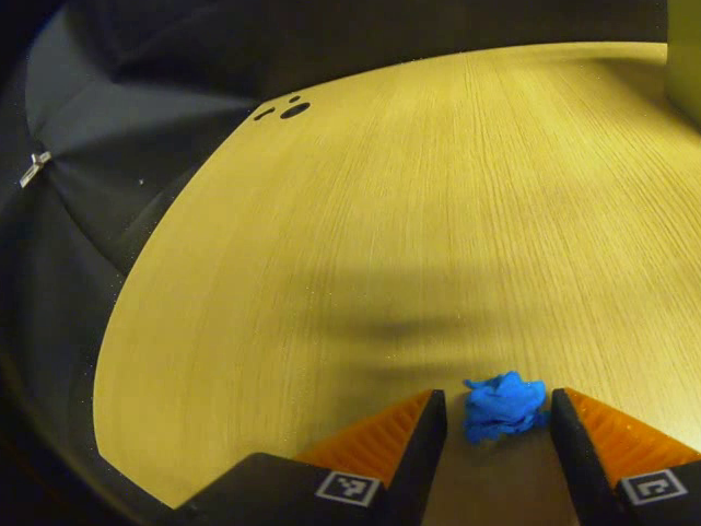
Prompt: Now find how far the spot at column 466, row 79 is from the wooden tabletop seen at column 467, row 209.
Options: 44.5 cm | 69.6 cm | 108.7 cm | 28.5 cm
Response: 28.5 cm

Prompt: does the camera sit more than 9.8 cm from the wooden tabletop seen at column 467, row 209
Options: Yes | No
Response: Yes

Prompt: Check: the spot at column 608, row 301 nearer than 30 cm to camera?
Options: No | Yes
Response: Yes

